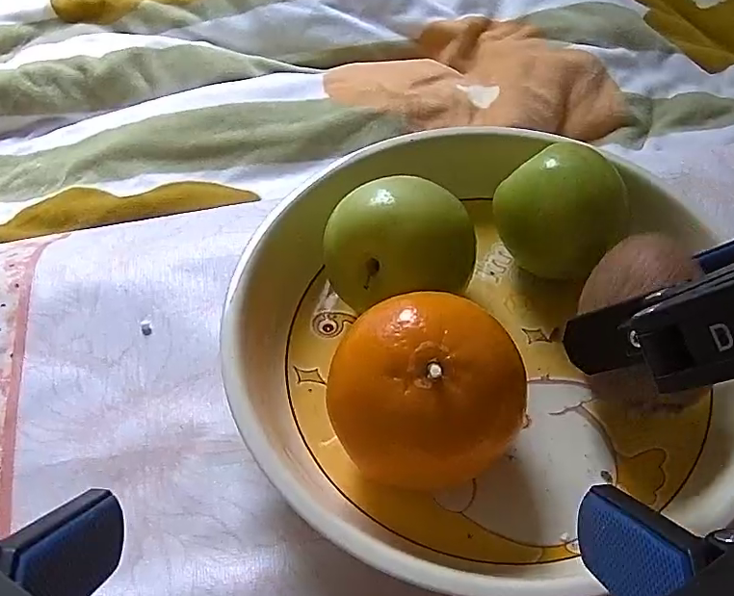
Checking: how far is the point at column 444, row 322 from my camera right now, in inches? About 8.3in.
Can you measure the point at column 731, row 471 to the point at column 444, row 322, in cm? About 10.8cm.
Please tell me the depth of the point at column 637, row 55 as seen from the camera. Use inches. About 27.0in.
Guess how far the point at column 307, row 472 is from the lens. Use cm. About 22.3cm.
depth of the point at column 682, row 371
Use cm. About 14.5cm.
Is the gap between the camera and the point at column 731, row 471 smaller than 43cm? Yes.
